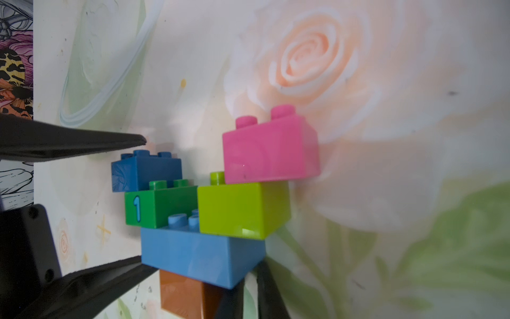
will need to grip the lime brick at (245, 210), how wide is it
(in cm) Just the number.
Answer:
2.0
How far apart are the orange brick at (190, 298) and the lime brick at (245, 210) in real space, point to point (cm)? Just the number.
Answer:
5.2
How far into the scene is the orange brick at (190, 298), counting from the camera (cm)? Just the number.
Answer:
8.4
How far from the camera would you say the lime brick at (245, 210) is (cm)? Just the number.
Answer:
6.9
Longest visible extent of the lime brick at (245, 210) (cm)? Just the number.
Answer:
4.3
